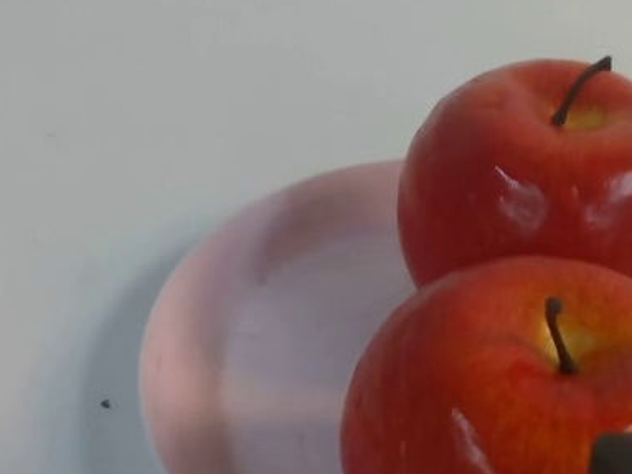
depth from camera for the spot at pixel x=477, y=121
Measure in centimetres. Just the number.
25.5
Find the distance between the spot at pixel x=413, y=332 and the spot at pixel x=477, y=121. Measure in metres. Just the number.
0.078
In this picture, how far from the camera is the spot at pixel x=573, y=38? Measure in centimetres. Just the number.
44.5
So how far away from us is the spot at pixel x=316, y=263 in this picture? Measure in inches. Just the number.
12.6
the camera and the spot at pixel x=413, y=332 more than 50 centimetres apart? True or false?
False.
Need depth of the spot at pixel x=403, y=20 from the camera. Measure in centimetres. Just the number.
45.2
